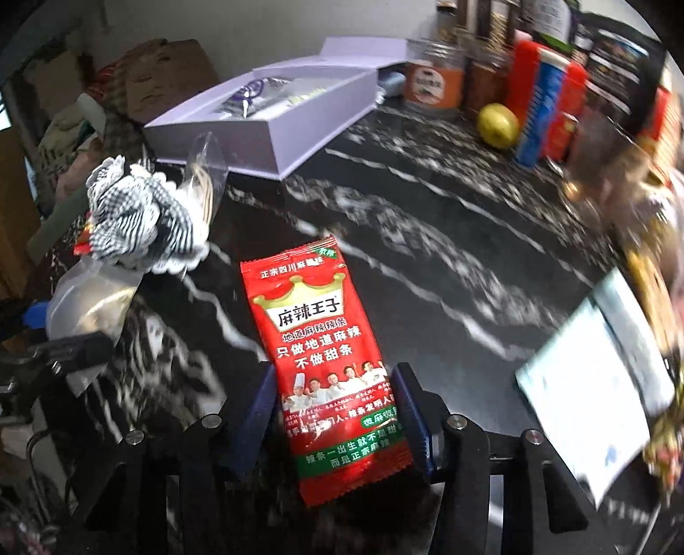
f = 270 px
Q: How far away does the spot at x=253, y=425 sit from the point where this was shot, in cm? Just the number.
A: 7.7
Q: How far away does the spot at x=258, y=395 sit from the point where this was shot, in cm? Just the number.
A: 8.9
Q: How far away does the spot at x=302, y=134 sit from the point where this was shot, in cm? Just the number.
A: 22.5
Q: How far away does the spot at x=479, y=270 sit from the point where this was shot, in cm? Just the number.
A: 16.2
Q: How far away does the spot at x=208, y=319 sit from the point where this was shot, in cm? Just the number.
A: 14.7
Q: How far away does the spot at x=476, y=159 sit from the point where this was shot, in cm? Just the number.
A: 24.9
